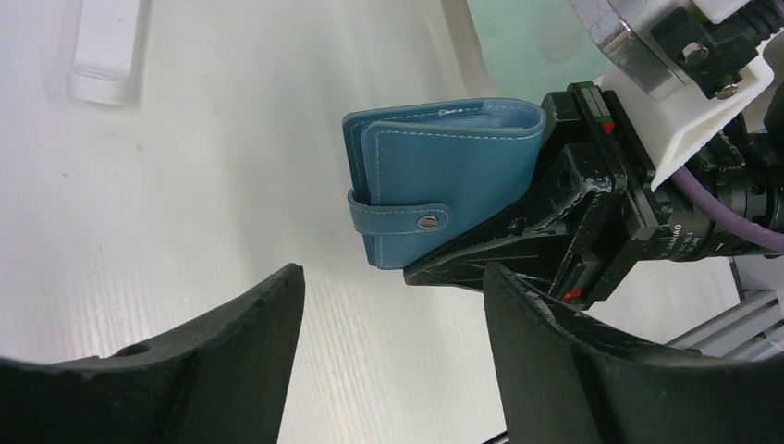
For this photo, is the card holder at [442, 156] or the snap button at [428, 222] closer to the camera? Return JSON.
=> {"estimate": "card holder"}
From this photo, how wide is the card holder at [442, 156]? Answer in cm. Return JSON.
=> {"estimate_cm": 8.1}
